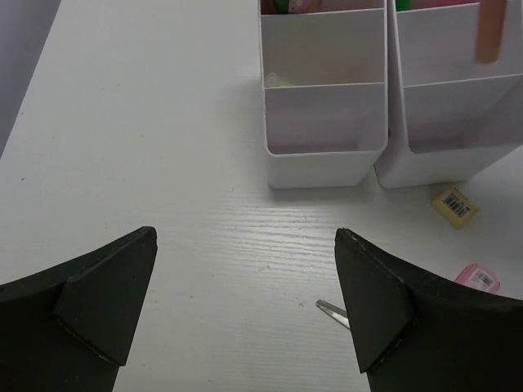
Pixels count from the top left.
How far must I push the gripper forward so the fingertips line up with the yellow eraser near <458, 210>? Answer in cm. Number only. 9.2
tool tip to the pink eraser near <476, 277>, distance please
Answer in cm. Number only. 22.6
Q: lateral offset of the yellow eraser near <458, 210> from the end effector's fingertips. Answer in cm. 18.7 right
